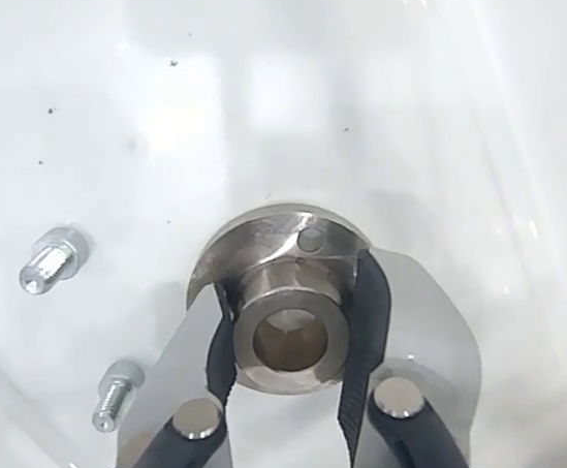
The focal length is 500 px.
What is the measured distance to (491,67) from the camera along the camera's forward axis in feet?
0.41

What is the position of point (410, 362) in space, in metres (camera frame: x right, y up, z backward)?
(0.024, -0.026, -0.095)

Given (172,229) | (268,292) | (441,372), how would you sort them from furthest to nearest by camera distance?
1. (172,229)
2. (268,292)
3. (441,372)

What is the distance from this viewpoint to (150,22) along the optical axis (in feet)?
0.40

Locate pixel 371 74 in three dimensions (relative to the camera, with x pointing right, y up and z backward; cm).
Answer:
(2.1, 3.9, -12.7)

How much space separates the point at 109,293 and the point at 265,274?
0.05 m

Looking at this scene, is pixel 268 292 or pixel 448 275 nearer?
pixel 268 292

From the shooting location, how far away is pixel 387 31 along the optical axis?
0.12 meters

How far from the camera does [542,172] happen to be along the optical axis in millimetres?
135

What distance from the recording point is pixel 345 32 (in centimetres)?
12.3

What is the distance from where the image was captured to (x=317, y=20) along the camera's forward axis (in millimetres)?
122

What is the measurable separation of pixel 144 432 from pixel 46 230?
0.254ft

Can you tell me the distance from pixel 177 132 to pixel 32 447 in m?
0.12

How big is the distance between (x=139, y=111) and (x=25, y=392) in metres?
0.10

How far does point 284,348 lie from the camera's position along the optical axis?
0.12 metres

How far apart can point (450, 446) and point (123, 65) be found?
0.11 metres

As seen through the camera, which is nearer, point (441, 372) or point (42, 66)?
point (441, 372)

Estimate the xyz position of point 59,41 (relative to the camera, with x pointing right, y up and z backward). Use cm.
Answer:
(-5.4, 4.5, -12.4)

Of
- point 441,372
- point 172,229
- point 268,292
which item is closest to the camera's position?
point 441,372

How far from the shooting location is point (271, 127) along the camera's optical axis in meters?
0.13

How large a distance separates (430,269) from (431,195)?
0.02 meters

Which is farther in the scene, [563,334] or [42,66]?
[563,334]

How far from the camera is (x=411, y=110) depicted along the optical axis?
0.13m
